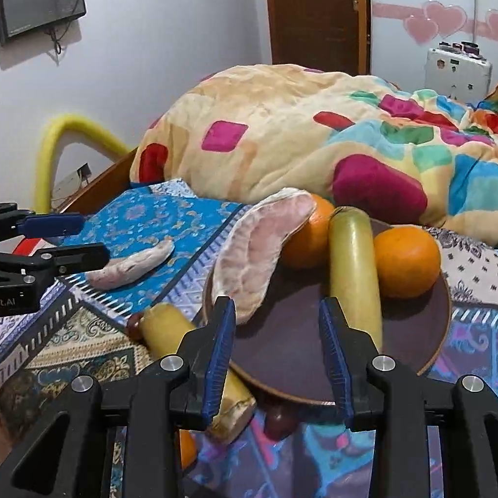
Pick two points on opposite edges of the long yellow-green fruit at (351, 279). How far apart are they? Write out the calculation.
Physical size ≈ 3.2 cm
Edge pixels: (329, 282), (377, 277)
Size in pixels = √((377 − 329)² + (282 − 277)²) = 48 px
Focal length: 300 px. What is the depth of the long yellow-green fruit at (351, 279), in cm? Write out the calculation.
Distance = focal length × physical size / size in pixels = 300 × 3.2 / 48 = 20.0 cm
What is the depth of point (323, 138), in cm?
55.6
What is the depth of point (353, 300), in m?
0.178
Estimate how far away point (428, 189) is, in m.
0.437
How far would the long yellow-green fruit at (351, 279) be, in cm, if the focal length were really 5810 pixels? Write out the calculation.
Distance = focal length × physical size / size in pixels = 5810 × 3.2 / 48 = 387.3 cm
